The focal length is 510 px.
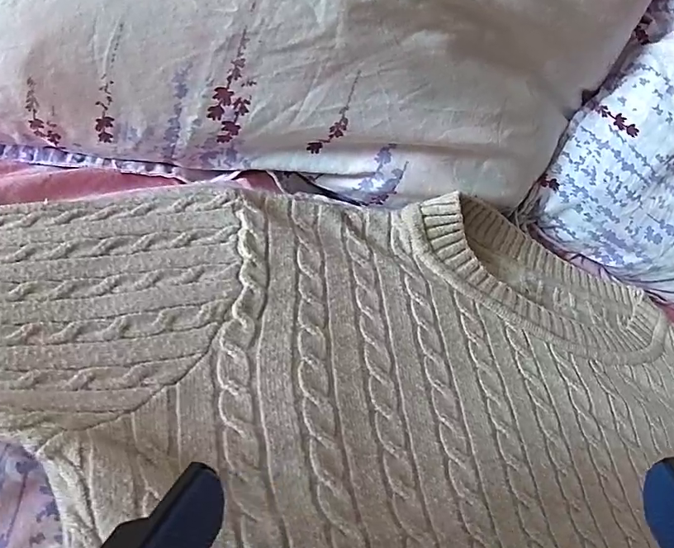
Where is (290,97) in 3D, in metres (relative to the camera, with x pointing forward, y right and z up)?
(0.245, -0.026, 0.089)

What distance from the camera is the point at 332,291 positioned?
246 mm

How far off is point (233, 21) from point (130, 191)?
0.110 metres

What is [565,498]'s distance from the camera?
7.61 inches

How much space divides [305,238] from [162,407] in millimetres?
124

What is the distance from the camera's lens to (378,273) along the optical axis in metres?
0.270

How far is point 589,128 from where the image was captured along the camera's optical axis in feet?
1.027

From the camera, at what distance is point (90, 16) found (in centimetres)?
19.5

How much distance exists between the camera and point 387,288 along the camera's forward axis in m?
0.262

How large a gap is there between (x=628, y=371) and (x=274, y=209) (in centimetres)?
24.4

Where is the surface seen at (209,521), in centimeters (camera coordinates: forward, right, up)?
(10.3, -3.1, -5.5)

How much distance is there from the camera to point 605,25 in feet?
0.855

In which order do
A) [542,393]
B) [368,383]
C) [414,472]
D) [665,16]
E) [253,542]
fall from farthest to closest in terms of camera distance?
[665,16]
[542,393]
[368,383]
[414,472]
[253,542]

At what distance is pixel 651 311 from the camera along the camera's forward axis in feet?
1.135

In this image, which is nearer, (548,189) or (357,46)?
(357,46)

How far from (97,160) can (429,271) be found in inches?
8.27

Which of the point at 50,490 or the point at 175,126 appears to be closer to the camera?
the point at 50,490

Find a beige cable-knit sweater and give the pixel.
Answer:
(405, 448)
